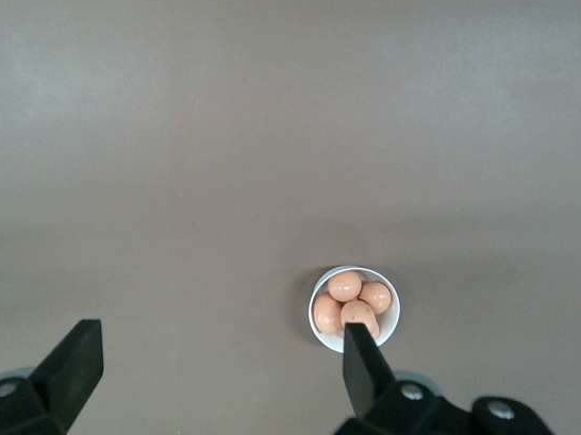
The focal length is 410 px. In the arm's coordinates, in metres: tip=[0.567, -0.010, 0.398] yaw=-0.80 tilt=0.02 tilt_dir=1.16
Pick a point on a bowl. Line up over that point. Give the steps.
Bowl: pixel (389, 318)
Going straight down, the gripper lands at: (245, 197)
Error right in the picture ≈ 0.191 m
Error up in the picture ≈ -0.161 m
Picture right, in the arm's axes = (cos(yaw), sin(yaw)) = (cos(-0.80), sin(-0.80)) = (0.697, -0.717)
Picture up, in the arm's axes = (-sin(yaw), cos(yaw)) = (0.717, 0.697)
Move = error right × picture right + error up × picture up = 0.191 × (0.697, -0.717) + (-0.161) × (0.717, 0.697) = (0.018, -0.249) m
Target = tip + move = (0.567, -0.010) + (0.018, -0.249) = (0.585, -0.259) m
Length of the move = √(0.018² + (-0.249)²) = 0.250 m
Lined up before the move (within 0.02 m)? 0.250 ≥ 0.02, so no
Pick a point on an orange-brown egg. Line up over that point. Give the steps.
Orange-brown egg: pixel (326, 307)
Going straight down, the gripper lands at: (245, 197)
Error right in the picture ≈ 0.104 m
Error up in the picture ≈ -0.141 m
Picture right, in the arm's axes = (cos(yaw), sin(yaw)) = (cos(-0.80), sin(-0.80)) = (0.697, -0.717)
Picture up, in the arm's axes = (-sin(yaw), cos(yaw)) = (0.717, 0.697)
Move = error right × picture right + error up × picture up = 0.104 × (0.697, -0.717) + (-0.141) × (0.717, 0.697) = (-0.029, -0.173) m
Target = tip + move = (0.567, -0.010) + (-0.029, -0.173) = (0.538, -0.183) m
Length of the move = √((-0.029)² + (-0.173)²) = 0.175 m
Lined up before the move (within 0.02 m)? 0.175 ≥ 0.02, so no
